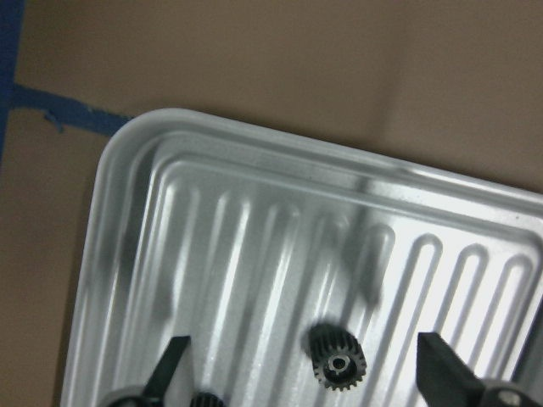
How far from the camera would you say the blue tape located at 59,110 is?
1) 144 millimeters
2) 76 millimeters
1)
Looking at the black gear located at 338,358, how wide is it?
20 millimeters
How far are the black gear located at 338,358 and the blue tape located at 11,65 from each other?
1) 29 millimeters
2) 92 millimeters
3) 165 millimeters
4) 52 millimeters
3)
